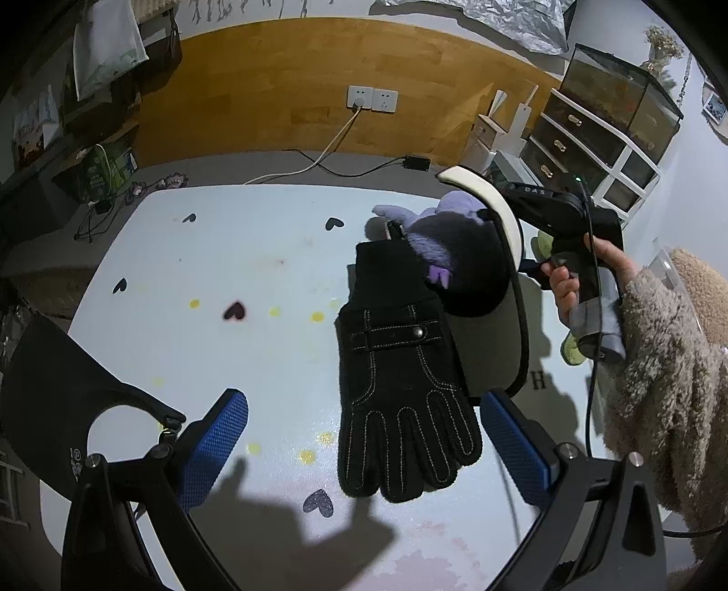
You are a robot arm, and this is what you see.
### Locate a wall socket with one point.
(x=366, y=98)

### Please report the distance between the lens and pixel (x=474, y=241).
Estimated at 27.5 centimetres.

